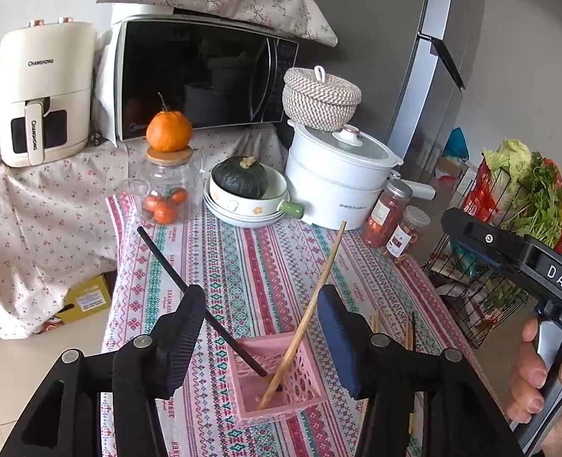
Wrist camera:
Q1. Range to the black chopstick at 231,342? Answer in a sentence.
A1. I'd say 21.2cm.

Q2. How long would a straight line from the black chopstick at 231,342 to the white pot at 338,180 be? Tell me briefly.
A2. Around 35.5cm, point to point.

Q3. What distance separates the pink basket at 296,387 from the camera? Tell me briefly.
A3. Around 24.2cm.

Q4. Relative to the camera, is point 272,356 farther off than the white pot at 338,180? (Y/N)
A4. N.

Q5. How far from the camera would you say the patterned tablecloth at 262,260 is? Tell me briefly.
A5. 44.3cm.

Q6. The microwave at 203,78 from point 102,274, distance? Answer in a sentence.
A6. I get 52.0cm.

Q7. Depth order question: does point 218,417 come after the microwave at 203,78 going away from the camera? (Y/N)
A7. N.

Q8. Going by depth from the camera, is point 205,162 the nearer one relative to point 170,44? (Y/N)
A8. N.

